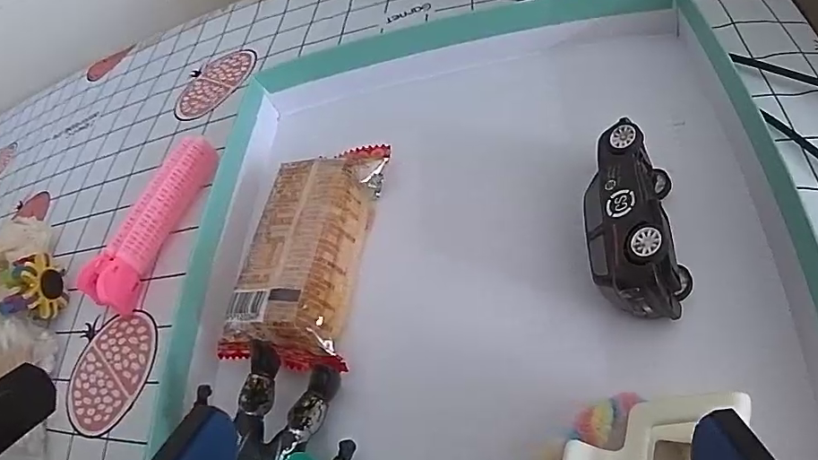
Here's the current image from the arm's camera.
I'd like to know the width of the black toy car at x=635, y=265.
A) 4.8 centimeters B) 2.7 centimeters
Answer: B)
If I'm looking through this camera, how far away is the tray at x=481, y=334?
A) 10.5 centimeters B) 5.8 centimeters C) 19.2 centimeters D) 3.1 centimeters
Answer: C)
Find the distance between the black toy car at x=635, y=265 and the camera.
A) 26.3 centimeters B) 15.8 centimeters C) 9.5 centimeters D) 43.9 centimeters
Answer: B)
